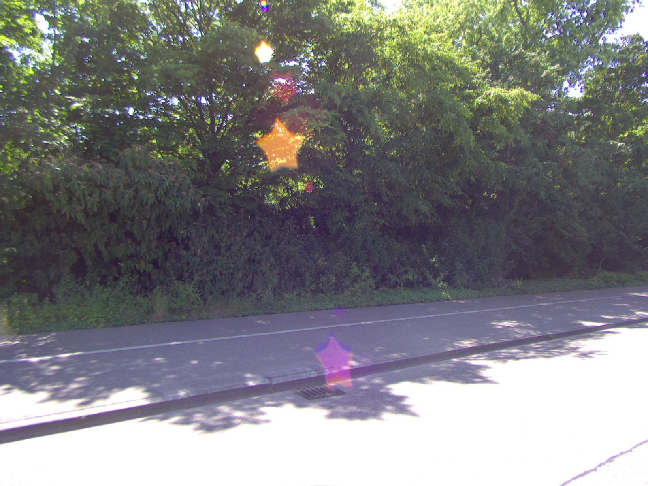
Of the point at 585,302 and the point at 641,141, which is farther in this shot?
the point at 641,141

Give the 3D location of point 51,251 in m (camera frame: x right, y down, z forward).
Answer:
(-6.31, 0.19, 9.20)

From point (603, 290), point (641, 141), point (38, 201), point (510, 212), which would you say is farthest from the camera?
point (641, 141)

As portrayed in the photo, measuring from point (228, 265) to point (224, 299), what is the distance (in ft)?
3.87

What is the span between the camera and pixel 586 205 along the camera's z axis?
20.5 meters

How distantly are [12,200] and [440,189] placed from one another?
13.5 m

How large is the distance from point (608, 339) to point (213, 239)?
925 cm

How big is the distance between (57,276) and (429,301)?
9.52 m

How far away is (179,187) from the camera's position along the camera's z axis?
29.1ft

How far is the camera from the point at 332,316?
8963 millimetres

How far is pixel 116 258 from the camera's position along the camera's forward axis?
10.3 metres

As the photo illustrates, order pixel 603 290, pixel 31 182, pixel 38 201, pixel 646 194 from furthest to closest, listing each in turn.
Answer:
pixel 646 194
pixel 603 290
pixel 38 201
pixel 31 182

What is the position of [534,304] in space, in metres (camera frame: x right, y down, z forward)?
(5.88, 1.66, 11.14)

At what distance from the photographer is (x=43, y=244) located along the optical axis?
905cm

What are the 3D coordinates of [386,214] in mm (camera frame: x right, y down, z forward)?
(2168, -947, 13771)

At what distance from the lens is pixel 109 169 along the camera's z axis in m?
8.23

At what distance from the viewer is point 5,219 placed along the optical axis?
8.56 m

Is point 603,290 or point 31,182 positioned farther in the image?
point 603,290

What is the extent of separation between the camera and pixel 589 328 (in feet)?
28.2

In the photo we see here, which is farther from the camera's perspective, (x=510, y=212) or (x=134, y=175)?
(x=510, y=212)

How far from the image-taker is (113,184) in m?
8.34

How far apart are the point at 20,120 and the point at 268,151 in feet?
18.5

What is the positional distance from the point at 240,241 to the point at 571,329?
27.0ft
